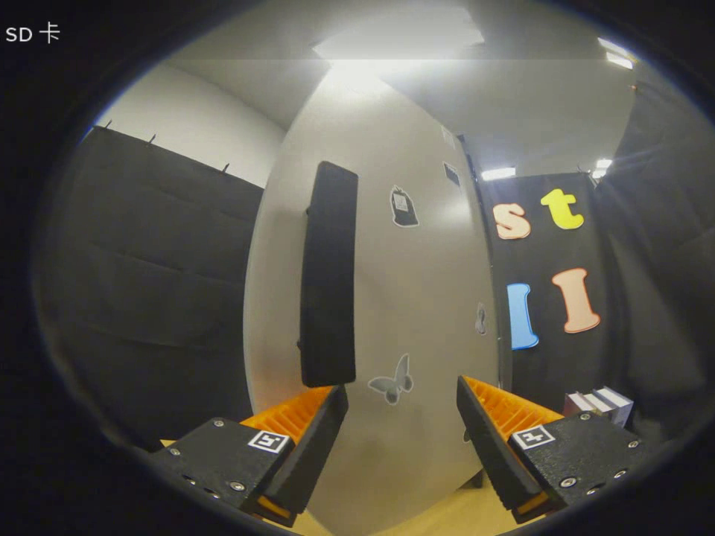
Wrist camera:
From where this photo was taken, how far away is pixel (252,222), in centimeters? No need to be exact.
Answer: 127 cm
Report the depth value at pixel (544,184). Report lengths in centimeters. No need to be exact.
Answer: 101 cm
How far is pixel (566,250) from where the picture was taken, in centimeters? No need to be exact.
Answer: 81 cm
is pixel (554,217) more distant from the lens than pixel (585,329)
Return a boolean.
Answer: True
Please give distance of pixel (544,184) from pixel (554,217). Report lengths in centimeters. No need to be exact.
Answer: 28 cm
Depth order question: does pixel (254,218) come after pixel (553,304) going away from the camera? Return a boolean.
Answer: True
